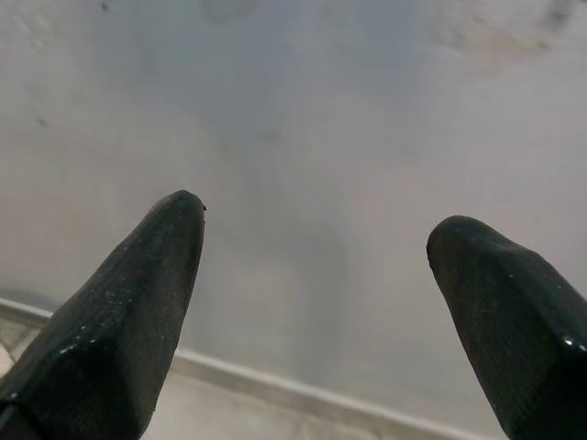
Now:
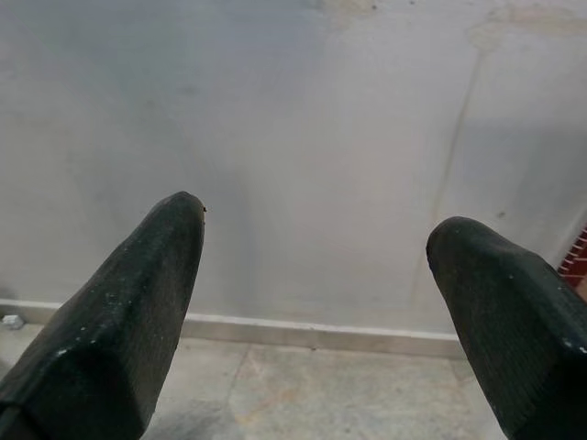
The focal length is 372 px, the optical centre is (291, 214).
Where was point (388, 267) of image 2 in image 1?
hidden
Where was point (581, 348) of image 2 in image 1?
on the gripper
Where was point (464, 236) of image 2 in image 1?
on the gripper
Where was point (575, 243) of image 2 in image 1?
out of view
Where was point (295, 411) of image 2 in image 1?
out of view
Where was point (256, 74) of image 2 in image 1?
[351, 122]
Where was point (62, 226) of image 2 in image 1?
hidden
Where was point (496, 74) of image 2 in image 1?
out of view
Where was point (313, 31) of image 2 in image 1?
[437, 73]
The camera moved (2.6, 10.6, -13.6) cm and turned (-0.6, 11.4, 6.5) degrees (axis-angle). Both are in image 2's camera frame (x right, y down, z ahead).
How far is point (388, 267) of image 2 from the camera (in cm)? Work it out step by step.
In image 1: hidden, so can't triangulate
Depth by eye: about 81.3 cm
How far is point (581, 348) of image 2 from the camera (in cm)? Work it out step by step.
In image 1: it moves with the camera, so can't triangulate
Depth by eye: about 5.5 cm
